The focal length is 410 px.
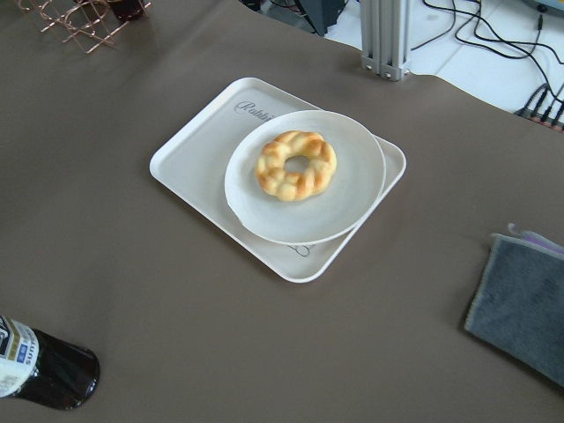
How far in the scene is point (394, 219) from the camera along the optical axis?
18.69 inches

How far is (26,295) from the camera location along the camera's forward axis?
52.2 centimetres

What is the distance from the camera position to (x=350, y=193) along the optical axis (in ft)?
1.62

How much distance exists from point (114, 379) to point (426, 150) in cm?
45.4

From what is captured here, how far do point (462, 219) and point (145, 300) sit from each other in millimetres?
378

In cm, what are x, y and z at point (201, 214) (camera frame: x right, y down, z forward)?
(-10.7, 0.6, 53.4)

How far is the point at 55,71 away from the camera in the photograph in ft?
2.55

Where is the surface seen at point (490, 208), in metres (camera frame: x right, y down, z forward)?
(0.233, -0.002, 0.459)

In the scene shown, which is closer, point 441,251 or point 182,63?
point 441,251

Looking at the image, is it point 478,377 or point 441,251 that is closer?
point 478,377

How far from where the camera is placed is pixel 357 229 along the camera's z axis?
0.48 m

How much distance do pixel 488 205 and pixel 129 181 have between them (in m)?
0.47

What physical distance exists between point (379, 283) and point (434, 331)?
0.07 meters

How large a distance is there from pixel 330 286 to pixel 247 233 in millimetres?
123

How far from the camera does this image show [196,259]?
0.50 metres

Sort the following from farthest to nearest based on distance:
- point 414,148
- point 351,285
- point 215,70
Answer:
point 215,70 > point 414,148 > point 351,285

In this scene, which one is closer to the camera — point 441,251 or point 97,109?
point 441,251

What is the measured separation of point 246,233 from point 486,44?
577mm

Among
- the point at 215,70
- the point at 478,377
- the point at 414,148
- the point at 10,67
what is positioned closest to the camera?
the point at 478,377

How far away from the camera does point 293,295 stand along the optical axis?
45.2 centimetres

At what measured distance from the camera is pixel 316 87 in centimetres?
61.3

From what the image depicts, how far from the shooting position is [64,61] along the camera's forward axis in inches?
31.10

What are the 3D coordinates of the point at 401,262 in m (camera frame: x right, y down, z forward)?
(0.130, 0.057, 0.447)
